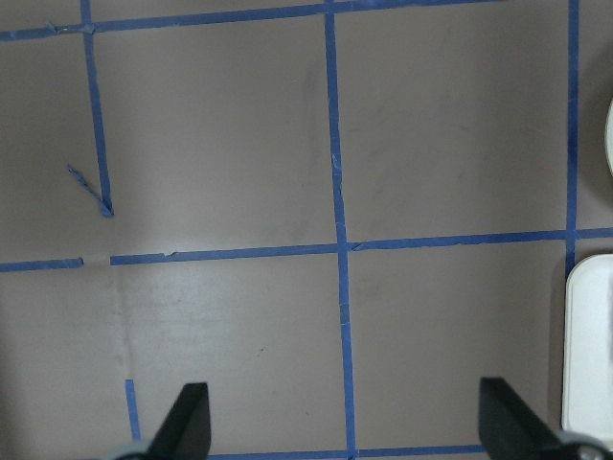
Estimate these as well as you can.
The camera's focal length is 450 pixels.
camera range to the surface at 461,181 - 458 mm.
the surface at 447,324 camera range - 482 mm.
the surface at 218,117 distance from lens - 456 mm.
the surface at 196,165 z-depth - 463 mm.
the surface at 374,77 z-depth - 445 mm.
